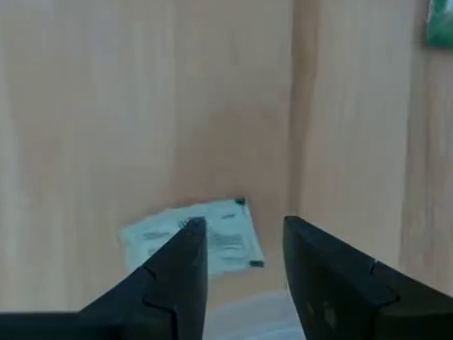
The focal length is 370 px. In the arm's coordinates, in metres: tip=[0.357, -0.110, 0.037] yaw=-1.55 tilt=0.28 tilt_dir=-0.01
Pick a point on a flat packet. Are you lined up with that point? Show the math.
Flat packet: at (231, 235)
Going straight down, the gripper lands at: (233, 206)
Error right in the picture ≈ -0.001 m
Error up in the picture ≈ -0.012 m
Picture right, in the arm's axes = (cos(yaw), sin(yaw)) = (cos(-1.55), sin(-1.55)) = (0.021, -1.000)
Picture up, in the arm's axes = (-sin(yaw), cos(yaw)) = (1.000, 0.021)
Move = error right * picture right + error up * picture up = -0.001 * (0.021, -1.000) + (-0.012) * (1.000, 0.021) = (-0.012, 0.001) m
Target = tip + move = (0.357, -0.110) + (-0.012, 0.001) = (0.345, -0.109) m
Length of the move = sqrt((-0.012)^2 + 0.001^2) = 0.012 m
Lined up (within 0.02 m)? 0.012 < 0.02, so yes
